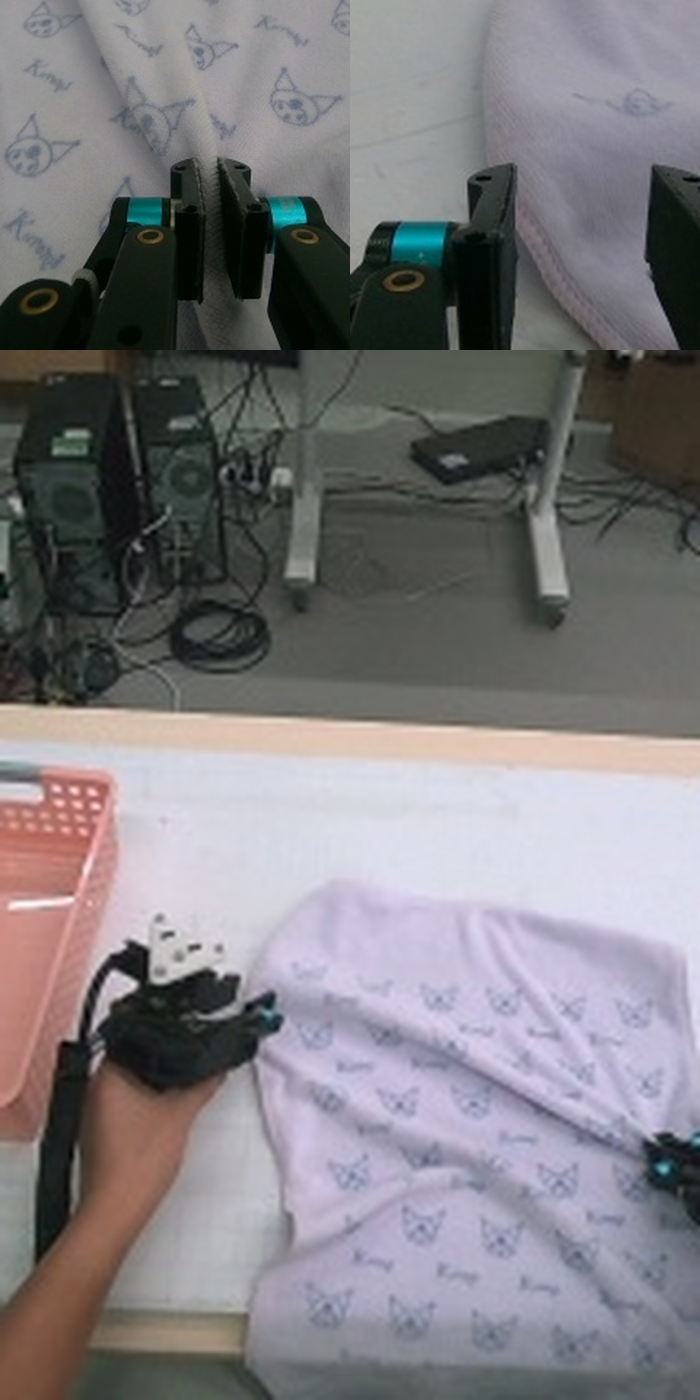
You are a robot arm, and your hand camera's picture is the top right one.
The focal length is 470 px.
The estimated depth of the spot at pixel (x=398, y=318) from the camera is 62mm.
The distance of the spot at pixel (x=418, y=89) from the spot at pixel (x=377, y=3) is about 53mm.
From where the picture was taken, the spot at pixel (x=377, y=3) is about 192mm away.
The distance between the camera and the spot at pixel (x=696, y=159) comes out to 147mm.
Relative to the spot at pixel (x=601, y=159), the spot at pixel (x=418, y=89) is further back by 32mm.
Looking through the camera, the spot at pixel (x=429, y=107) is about 162mm away.
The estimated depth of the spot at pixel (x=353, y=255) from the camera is 127mm.
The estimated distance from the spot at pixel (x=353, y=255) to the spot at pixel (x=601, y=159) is 73mm.
